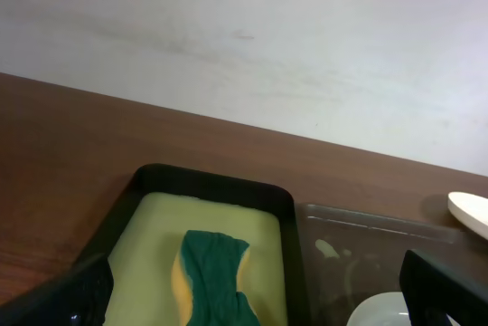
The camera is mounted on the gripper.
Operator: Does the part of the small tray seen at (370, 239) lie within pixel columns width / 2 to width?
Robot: yes
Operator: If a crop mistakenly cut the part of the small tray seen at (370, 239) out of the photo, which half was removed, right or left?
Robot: right
